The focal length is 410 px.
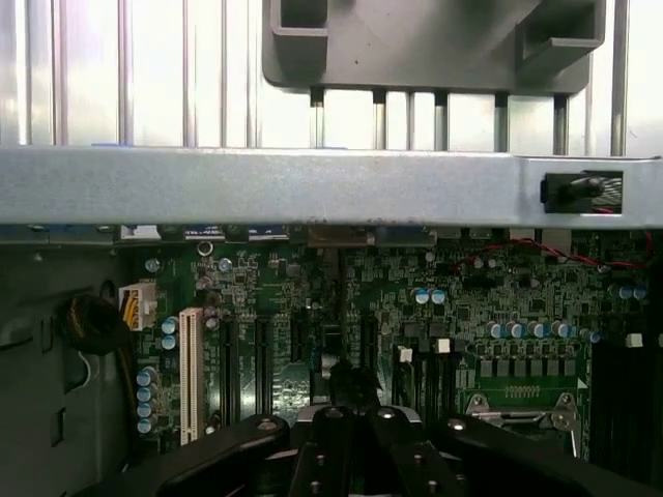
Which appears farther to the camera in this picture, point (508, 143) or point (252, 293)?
point (508, 143)

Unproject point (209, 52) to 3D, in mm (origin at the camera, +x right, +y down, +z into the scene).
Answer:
(-75, -125, 251)

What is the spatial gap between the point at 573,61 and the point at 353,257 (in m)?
0.172

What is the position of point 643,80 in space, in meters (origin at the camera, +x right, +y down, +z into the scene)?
(0.206, -0.114, 0.265)

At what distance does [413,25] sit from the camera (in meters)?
0.252

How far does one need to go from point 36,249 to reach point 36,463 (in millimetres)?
87

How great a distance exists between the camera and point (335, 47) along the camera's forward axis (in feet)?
0.820

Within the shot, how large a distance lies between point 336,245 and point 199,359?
139 millimetres

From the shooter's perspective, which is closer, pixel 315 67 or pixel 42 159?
pixel 42 159

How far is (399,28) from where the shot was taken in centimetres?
25.2

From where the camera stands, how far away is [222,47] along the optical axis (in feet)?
0.826

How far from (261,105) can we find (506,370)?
219 millimetres

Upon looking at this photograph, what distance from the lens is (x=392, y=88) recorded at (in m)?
0.256

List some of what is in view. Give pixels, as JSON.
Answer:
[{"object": "gpu", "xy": [351, 382]}]

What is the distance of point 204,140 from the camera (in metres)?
0.249

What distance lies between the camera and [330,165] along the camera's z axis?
0.290 feet

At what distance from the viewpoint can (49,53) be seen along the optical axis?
0.248 m

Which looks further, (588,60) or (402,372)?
(588,60)
